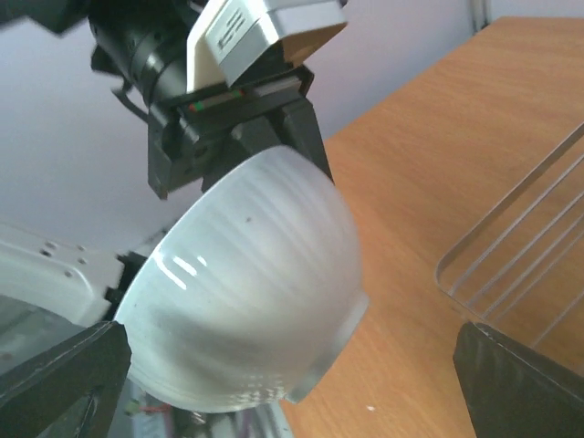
Input: would the dish rack near (512, 274) travel farther from the camera or closer to it on its way to the white bowl near (246, 303)?
1) closer
2) farther
Output: 1
Input: Pick right or left: where is the white bowl near (246, 303) relative to the dish rack near (512, 274) in the photo?
1) left
2) right
Output: 1
Input: Can you confirm whether the white bowl near (246, 303) is wider than 200 millimetres?
1) Yes
2) No
Output: 2
